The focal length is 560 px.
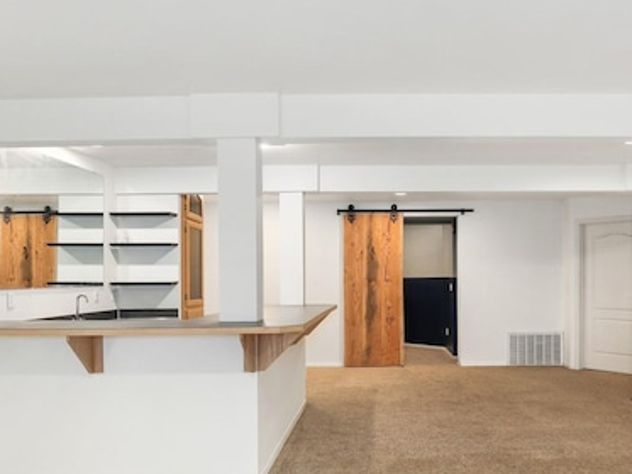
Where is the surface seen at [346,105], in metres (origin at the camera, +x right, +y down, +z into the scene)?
(0.20, -0.81, 3.55)

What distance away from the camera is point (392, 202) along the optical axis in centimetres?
762

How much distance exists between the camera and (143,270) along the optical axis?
621cm

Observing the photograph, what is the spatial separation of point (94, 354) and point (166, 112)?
61.7 inches

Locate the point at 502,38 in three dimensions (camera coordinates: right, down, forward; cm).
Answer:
(87, -92, 259)

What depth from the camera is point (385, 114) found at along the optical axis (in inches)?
139

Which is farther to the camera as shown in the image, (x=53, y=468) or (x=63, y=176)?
(x=63, y=176)

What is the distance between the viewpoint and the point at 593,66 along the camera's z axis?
2.91 metres

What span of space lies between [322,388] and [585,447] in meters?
3.04

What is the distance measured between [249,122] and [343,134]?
1.89 feet

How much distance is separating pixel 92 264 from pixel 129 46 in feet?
10.4

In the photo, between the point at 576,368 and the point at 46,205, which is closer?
the point at 46,205

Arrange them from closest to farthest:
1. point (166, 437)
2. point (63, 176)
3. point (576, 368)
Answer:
point (166, 437), point (63, 176), point (576, 368)

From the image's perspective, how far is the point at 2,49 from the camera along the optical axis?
2963 millimetres

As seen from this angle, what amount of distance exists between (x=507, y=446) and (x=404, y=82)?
2.69 m

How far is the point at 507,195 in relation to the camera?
6.46m

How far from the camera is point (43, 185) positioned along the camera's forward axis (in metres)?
4.86

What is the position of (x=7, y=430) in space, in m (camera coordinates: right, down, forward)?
(-1.91, 1.22, 3.66)

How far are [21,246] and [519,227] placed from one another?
588 centimetres

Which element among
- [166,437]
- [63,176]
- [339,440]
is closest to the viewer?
[166,437]

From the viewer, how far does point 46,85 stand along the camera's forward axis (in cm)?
352

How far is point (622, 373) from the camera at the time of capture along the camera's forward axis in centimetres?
664

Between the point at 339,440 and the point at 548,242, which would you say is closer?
the point at 339,440
